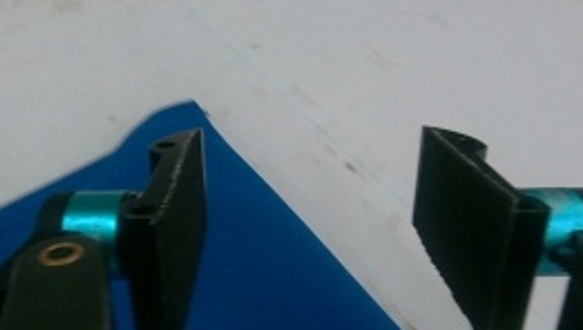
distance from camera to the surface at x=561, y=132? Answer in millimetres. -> approximately 243mm
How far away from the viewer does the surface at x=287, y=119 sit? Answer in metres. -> approximately 0.238m
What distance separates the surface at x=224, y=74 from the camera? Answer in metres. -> approximately 0.255m
